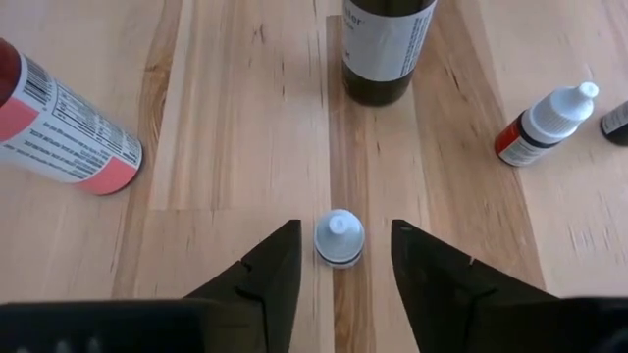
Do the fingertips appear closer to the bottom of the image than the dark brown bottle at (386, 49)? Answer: Yes.
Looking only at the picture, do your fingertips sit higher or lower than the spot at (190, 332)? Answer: Higher.
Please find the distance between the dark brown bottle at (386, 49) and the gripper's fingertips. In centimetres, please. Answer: 7.1 cm.
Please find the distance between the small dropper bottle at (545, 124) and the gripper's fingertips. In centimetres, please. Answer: 8.4 cm.
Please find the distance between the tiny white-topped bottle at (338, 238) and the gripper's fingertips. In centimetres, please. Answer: 1.3 cm.
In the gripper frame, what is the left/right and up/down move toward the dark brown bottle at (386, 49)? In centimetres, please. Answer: 1.5 cm right / 5.9 cm up.
